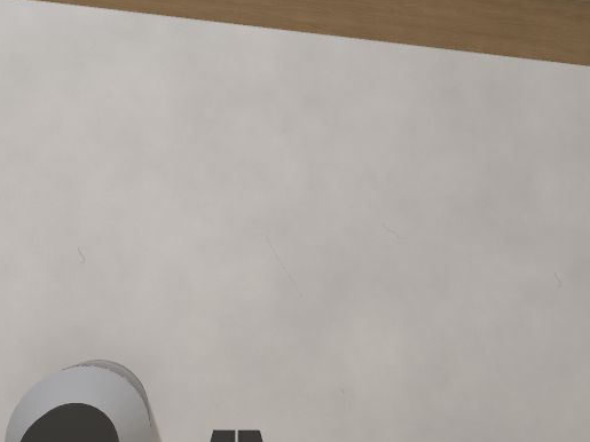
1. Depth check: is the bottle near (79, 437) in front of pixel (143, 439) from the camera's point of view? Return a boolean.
true
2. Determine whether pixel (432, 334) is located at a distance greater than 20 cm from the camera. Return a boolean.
true
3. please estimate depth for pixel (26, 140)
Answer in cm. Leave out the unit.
27.3
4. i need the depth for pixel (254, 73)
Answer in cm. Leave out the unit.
31.7
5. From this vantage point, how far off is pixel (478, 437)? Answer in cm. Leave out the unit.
30.6
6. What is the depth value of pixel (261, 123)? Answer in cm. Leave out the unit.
31.1
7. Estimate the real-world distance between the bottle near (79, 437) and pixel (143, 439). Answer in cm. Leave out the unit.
3.5
